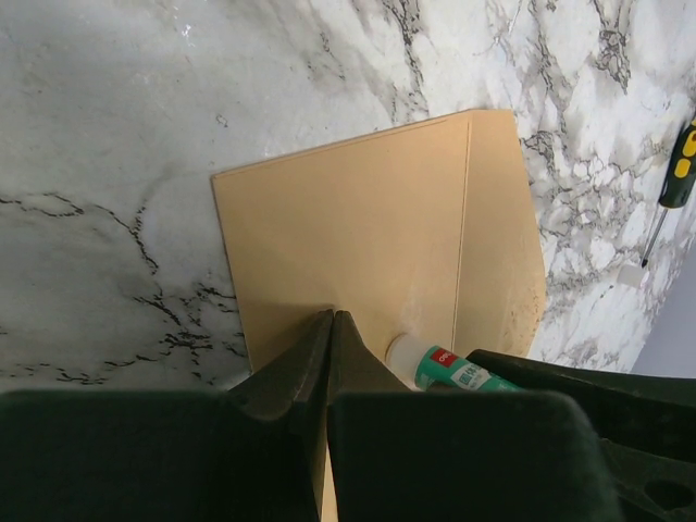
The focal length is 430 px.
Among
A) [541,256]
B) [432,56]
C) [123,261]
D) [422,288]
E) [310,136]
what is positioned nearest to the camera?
[123,261]

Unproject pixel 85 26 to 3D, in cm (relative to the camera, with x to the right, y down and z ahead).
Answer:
(-5.1, -4.6, 8.1)

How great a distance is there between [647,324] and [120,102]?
0.763m

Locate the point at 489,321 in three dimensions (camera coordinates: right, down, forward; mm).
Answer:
(80, 32, 246)

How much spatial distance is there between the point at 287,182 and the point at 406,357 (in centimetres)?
9.3

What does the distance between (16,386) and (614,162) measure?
349 mm

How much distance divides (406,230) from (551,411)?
134mm

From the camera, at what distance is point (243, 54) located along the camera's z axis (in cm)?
10.2

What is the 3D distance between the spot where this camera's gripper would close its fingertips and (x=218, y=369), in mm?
41

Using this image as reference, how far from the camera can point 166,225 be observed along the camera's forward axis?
0.104 metres

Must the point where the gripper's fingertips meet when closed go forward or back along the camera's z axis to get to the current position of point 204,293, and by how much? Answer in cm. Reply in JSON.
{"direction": "back", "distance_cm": 3.1}

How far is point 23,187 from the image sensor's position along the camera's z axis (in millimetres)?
83

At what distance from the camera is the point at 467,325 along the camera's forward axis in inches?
8.91

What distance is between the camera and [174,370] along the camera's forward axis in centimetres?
12.0

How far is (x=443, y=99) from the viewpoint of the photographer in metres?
0.156

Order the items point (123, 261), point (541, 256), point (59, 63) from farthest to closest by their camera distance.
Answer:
point (541, 256)
point (123, 261)
point (59, 63)

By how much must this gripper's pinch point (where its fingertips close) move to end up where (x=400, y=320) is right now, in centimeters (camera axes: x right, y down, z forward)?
(2.8, 0.4, 3.4)

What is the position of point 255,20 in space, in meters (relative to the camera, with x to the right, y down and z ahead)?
(-0.023, -0.059, 0.101)

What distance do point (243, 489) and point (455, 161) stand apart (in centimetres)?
15.6

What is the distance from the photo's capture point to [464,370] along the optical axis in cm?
16.3

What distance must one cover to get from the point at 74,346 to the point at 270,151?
68 mm

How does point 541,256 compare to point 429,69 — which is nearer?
point 429,69

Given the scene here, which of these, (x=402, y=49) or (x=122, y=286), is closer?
(x=122, y=286)

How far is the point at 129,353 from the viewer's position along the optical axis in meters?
0.109

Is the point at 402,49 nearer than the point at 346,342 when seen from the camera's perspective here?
No

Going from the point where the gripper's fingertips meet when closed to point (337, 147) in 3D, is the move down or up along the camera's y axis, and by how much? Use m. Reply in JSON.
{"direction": "up", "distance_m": 0.055}

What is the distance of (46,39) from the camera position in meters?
0.077
